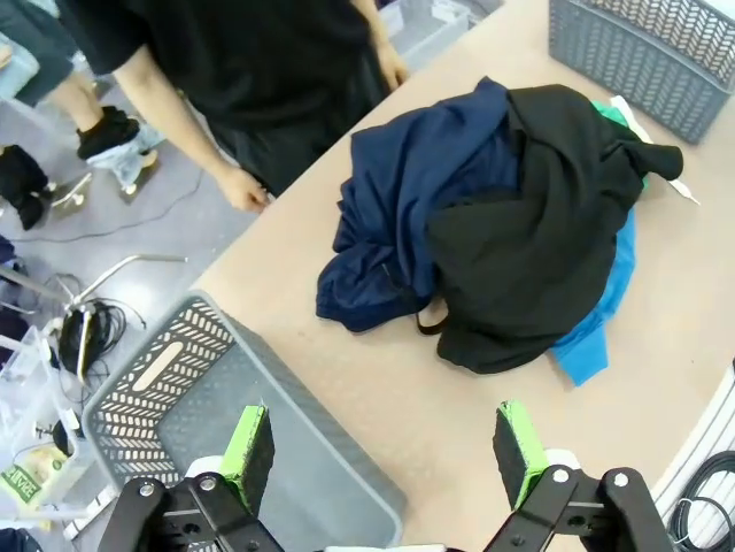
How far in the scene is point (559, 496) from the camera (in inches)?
3.20

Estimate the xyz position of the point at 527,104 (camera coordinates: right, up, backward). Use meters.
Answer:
(0.158, 0.171, -0.365)

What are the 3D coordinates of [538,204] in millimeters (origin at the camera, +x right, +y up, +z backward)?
(146, 64, -333)

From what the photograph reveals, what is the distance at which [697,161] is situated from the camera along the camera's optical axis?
0.44m

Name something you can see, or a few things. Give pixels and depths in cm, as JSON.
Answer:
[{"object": "dark navy garment", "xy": [419, 196], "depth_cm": 37.8}]

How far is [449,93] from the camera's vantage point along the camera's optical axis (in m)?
0.56

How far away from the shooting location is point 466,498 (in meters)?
0.38

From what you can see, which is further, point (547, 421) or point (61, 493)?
point (61, 493)

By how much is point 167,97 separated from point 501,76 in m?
0.54

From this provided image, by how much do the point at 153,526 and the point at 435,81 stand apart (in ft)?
2.07

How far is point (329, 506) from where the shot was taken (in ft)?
1.33

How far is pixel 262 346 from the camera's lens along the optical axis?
17.03 inches

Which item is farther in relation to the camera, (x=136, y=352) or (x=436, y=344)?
(x=436, y=344)

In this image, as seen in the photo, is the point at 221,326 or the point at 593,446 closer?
the point at 593,446

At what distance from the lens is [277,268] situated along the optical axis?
0.52 meters

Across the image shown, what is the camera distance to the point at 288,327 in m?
0.49

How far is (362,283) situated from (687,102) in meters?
0.49

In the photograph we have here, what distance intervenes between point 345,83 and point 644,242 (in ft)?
1.78
